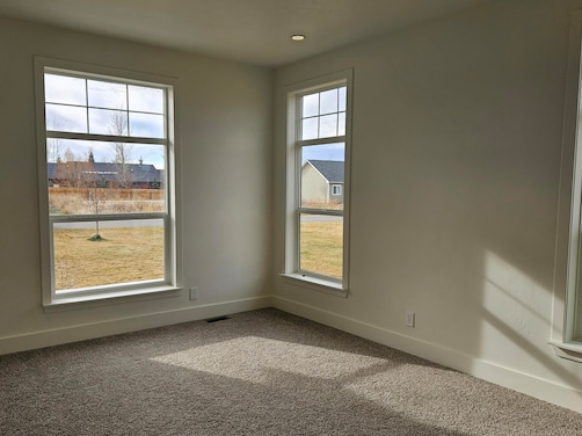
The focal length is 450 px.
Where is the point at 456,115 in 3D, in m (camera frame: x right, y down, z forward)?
(1.25, -0.77, 3.48)

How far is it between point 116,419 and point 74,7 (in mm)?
2891

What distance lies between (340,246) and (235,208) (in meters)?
1.24

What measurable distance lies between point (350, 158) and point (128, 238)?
2277 mm

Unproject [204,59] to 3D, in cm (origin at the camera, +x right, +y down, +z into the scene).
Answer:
(-88, -162, 467)

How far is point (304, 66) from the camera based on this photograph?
4.80 m

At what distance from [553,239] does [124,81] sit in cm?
379

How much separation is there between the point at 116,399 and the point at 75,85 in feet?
8.94

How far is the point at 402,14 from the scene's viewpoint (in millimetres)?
3490

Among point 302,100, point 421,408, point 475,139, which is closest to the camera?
point 421,408

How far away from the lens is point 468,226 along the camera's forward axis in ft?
11.2

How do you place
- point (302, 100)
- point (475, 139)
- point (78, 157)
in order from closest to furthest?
point (475, 139) < point (78, 157) < point (302, 100)

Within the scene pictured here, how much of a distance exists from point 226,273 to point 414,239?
2131 mm

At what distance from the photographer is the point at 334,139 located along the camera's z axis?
4.55 m

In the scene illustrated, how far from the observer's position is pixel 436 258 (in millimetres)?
3628

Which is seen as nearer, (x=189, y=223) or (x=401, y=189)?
(x=401, y=189)

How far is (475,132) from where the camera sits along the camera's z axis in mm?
3360

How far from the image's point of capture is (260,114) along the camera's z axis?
513 centimetres

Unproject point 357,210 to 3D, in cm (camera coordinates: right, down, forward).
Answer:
(62, -7, 427)

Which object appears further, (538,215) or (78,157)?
(78,157)

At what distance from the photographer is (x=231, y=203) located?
4.96m

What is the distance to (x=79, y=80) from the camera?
4.05 metres
